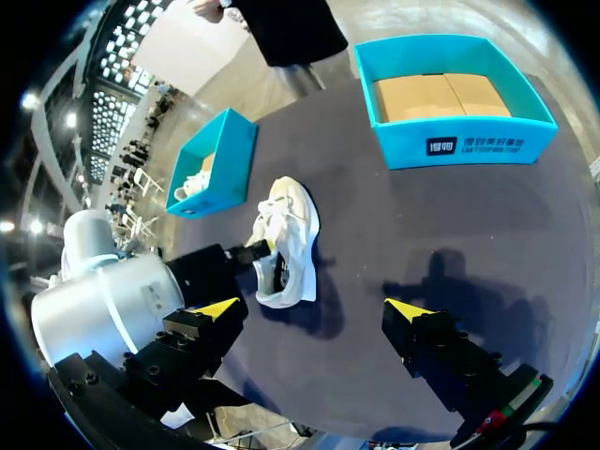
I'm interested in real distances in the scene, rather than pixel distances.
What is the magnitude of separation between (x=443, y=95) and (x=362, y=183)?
0.33 metres

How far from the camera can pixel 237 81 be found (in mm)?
2739

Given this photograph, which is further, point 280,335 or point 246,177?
point 246,177

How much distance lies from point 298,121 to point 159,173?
16.747 ft

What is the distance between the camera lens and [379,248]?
35.7 centimetres

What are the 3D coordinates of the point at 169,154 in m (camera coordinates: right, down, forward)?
(-3.565, -1.896, 3.663)

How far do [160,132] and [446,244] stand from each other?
834.2 centimetres

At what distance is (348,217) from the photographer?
39.9 centimetres

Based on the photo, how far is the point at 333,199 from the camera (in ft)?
1.39

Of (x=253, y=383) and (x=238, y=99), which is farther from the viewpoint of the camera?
(x=238, y=99)

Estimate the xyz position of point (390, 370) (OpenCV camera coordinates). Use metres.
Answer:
(0.151, 0.274, 0.293)

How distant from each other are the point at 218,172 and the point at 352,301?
45.8cm

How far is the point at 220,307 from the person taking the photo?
0.09 meters

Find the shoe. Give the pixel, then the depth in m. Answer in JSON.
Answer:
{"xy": [295, 240], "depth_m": 0.373}

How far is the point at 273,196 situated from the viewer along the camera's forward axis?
1.356ft

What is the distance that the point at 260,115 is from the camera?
201.3 cm

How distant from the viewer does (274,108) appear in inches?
75.45
